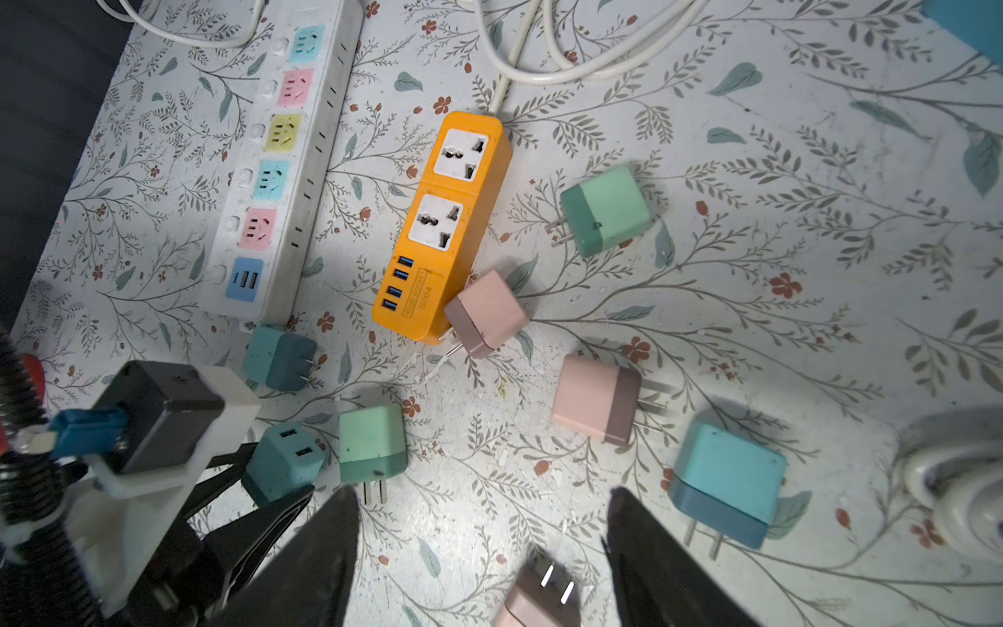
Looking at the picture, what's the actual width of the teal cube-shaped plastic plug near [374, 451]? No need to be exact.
around 4 centimeters
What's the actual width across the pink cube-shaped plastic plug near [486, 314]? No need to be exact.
around 5 centimeters
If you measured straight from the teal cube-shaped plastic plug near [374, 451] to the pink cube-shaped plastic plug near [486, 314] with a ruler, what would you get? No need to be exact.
around 12 centimeters
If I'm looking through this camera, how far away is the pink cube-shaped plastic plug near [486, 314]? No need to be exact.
around 23 centimeters
